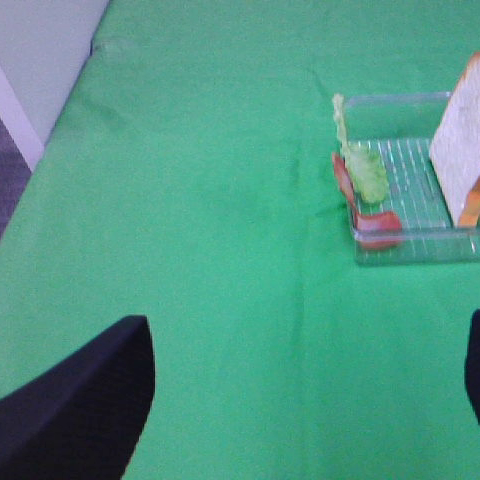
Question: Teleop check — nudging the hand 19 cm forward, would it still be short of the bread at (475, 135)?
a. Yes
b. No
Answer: a. Yes

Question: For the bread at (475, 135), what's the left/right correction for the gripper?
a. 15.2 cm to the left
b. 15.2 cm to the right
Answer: b. 15.2 cm to the right

